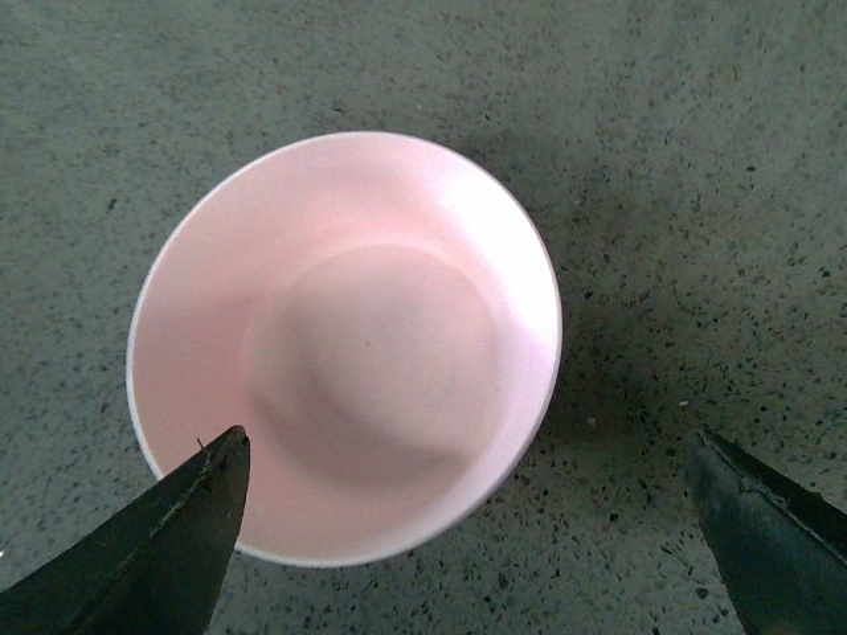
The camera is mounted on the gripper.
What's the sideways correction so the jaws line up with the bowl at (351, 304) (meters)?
left: 0.034 m

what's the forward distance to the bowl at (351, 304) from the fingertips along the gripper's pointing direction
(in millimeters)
91 mm

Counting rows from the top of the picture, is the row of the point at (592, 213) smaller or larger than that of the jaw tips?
smaller

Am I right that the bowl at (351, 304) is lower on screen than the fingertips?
no

